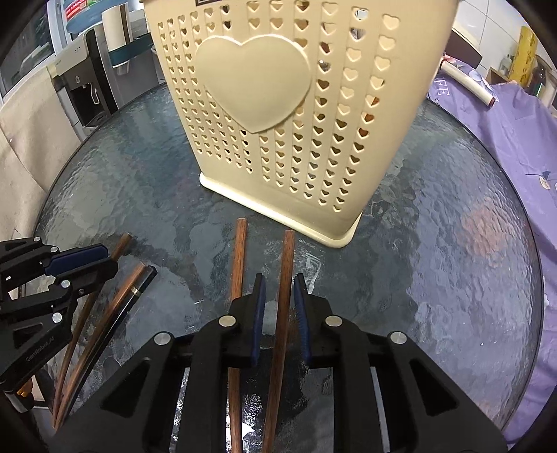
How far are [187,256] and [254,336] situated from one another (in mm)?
92

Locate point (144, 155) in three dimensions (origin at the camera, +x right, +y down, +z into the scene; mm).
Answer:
(-156, -81, 205)

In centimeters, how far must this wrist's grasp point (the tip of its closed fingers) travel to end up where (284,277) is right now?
0.6

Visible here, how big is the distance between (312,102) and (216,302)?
12.2 cm

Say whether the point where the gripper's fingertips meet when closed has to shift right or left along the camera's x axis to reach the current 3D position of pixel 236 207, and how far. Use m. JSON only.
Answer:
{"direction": "left", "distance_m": 0.034}

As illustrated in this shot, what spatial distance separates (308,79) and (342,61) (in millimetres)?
15

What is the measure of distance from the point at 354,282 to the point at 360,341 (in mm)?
69

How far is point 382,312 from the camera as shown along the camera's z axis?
0.398ft

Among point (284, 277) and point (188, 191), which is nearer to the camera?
point (284, 277)

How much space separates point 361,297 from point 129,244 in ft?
0.59

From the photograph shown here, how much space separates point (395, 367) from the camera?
5.3 cm

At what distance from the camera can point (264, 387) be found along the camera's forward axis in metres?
0.10

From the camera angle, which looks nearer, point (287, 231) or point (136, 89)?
point (287, 231)

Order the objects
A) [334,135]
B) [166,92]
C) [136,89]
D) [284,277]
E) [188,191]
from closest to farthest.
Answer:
1. [334,135]
2. [284,277]
3. [188,191]
4. [166,92]
5. [136,89]

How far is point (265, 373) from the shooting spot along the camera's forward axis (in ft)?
0.34

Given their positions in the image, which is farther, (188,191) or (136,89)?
(136,89)

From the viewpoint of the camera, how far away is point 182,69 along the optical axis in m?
0.08

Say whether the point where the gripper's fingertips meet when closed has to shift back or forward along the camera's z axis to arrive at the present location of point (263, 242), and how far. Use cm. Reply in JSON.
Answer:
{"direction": "forward", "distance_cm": 2.0}

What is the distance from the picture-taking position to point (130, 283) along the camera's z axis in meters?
0.12

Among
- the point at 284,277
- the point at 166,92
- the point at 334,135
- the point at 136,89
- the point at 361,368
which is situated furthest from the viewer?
the point at 136,89

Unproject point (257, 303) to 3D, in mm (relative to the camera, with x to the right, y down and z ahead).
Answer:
(-9, 35, 90)

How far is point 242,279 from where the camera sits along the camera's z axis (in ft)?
0.44

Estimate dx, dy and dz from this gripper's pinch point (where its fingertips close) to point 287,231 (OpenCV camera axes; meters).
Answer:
(0.005, -0.032, 0.019)

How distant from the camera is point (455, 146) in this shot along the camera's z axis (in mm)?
234

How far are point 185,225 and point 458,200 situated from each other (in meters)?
0.27

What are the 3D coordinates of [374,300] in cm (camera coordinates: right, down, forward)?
(6.4, 5.0, 12.6)

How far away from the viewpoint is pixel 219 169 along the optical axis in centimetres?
14.8
